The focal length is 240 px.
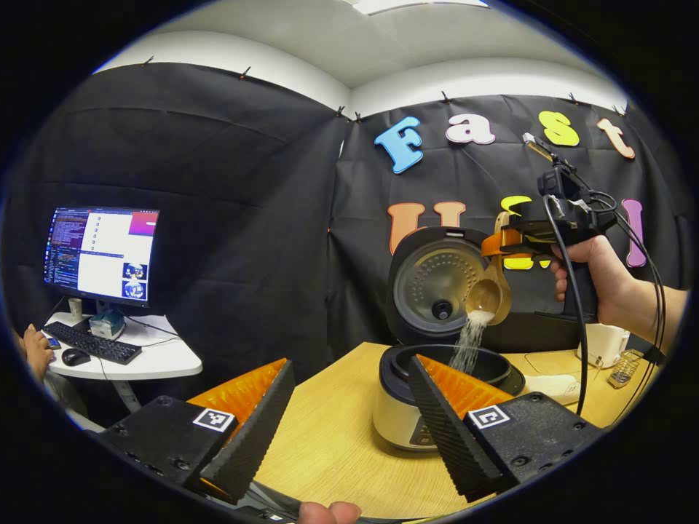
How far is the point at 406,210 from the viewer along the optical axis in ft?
2.991

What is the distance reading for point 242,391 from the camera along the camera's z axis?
0.296ft

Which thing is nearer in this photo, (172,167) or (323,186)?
(172,167)

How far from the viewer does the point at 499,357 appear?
0.907ft

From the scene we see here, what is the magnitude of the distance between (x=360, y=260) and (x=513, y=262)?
599 millimetres

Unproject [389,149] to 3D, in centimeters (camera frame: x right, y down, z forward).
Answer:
(19.2, -63.0, 100.1)

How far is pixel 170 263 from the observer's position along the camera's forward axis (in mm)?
620

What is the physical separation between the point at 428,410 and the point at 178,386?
0.947m

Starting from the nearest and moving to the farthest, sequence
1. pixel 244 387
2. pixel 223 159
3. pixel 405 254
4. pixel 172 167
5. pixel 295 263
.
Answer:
pixel 244 387 → pixel 405 254 → pixel 172 167 → pixel 223 159 → pixel 295 263

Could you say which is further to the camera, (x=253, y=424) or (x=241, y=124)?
(x=241, y=124)

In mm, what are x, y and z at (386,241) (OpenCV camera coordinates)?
(153, -96, 929)

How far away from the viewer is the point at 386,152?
3.332 feet

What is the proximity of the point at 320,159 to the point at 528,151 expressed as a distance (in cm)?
94.8

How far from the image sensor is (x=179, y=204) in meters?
0.608

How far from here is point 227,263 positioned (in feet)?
2.528

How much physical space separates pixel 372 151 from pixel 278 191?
548 mm

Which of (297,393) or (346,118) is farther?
(346,118)

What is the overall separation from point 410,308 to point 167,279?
2.534 ft

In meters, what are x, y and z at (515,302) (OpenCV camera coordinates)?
(0.545, 0.149, 0.607)

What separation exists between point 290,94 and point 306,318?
3.989 ft

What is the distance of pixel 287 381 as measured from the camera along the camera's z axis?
12.2cm

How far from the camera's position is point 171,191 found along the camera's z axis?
1.872 ft

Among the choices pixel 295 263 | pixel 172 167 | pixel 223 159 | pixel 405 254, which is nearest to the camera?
pixel 405 254
